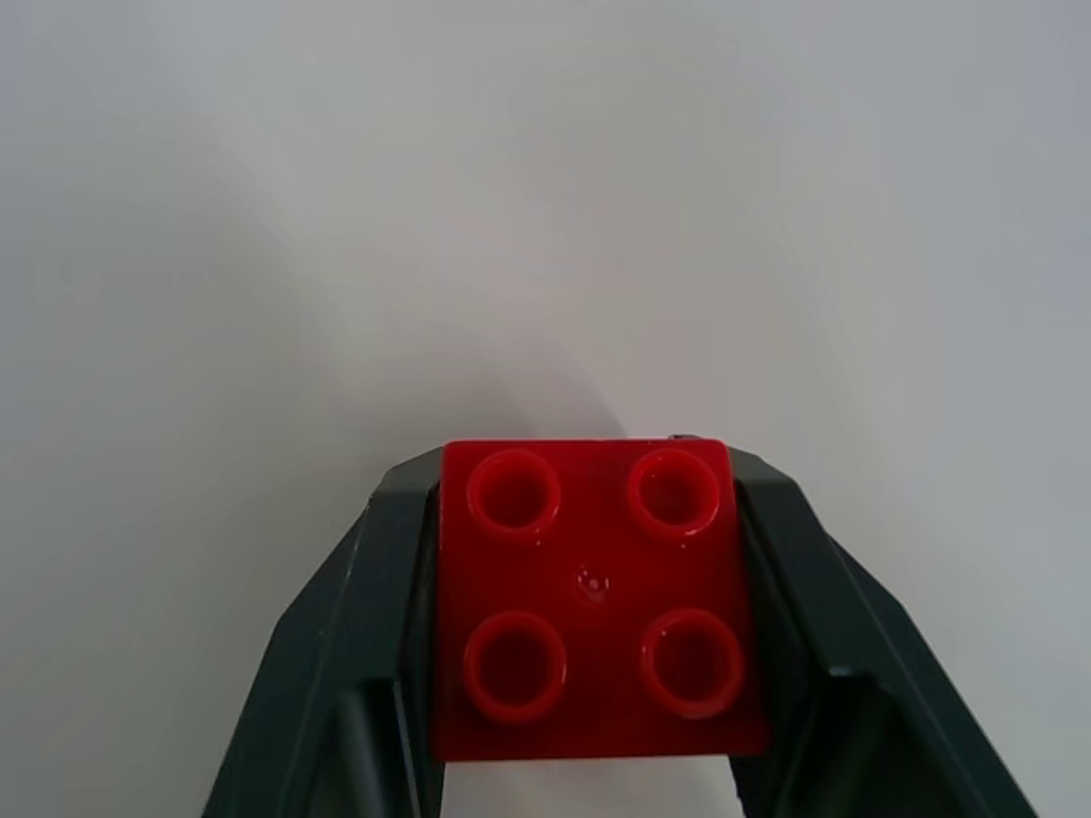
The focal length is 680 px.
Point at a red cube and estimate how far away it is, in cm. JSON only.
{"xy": [597, 626], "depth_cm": 6.8}
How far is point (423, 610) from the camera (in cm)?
6.5
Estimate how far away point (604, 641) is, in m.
0.07
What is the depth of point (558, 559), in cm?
7.0
